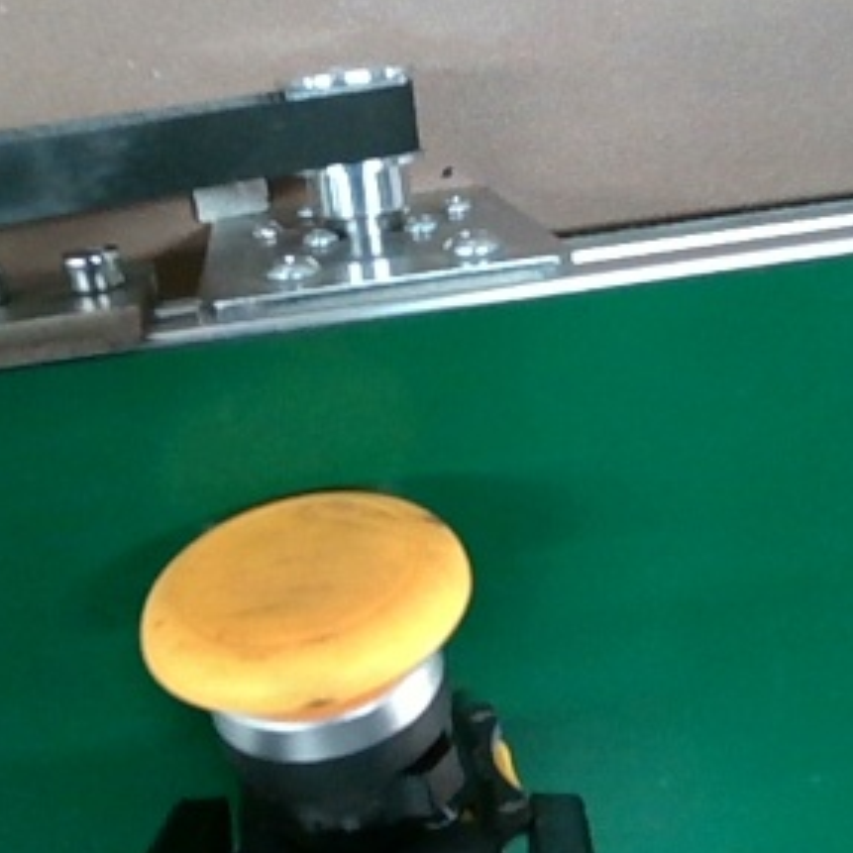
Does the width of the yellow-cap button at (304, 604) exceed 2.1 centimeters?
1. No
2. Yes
2. Yes
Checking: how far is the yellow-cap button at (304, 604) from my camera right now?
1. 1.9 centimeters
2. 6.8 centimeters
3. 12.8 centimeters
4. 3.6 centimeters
3. 12.8 centimeters
